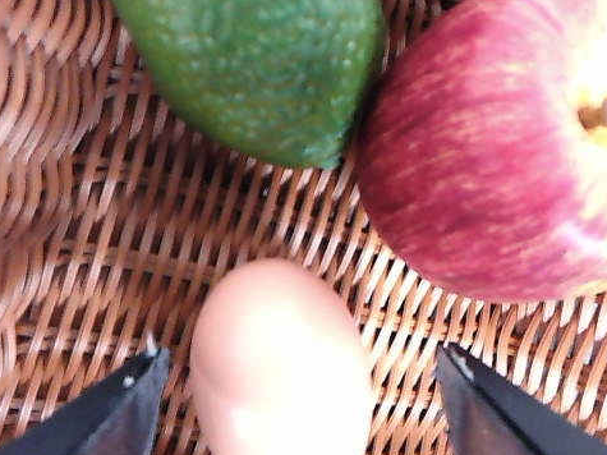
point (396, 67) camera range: 0.124 m
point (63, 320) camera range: 0.151 m
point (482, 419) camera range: 0.101 m
